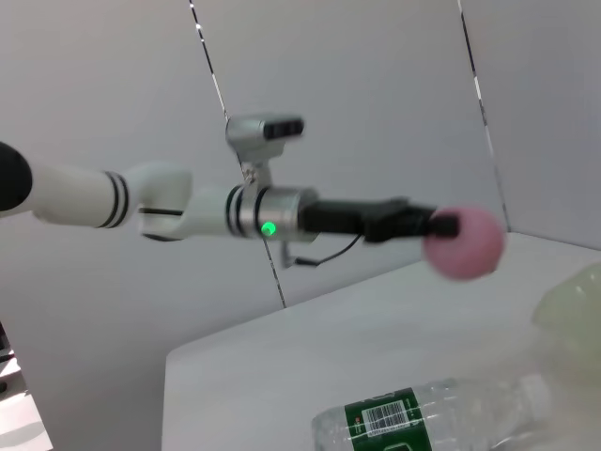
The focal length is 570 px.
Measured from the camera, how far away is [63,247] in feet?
2.726

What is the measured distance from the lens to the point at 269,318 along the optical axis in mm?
874

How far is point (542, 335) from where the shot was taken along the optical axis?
1.892 feet

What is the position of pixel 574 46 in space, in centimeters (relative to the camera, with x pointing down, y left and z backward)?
(-21.6, -32.0, -68.7)

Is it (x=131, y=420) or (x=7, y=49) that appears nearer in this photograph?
(x=7, y=49)

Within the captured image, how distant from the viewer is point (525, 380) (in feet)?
1.647

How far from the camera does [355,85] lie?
879 millimetres

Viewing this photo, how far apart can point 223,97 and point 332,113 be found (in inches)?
6.60

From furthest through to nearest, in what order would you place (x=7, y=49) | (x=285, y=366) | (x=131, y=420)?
(x=131, y=420) > (x=7, y=49) > (x=285, y=366)

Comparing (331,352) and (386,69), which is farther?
(386,69)

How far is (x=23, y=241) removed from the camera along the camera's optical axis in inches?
32.21

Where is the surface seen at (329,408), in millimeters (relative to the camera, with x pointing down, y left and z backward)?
(177, -22, -557)

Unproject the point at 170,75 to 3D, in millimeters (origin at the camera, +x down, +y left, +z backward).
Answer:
(-217, 196, -822)

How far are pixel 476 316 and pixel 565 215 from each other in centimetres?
24.7

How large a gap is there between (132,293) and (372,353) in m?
0.401

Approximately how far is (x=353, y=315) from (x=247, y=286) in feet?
0.635

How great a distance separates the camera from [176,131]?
836 mm

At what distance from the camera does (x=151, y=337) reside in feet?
2.871

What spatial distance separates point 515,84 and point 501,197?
0.669ft

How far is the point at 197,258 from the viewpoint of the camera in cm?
87.1

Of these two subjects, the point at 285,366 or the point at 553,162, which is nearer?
the point at 285,366

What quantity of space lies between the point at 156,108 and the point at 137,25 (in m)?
0.115

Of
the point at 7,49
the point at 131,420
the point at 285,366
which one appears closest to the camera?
the point at 285,366
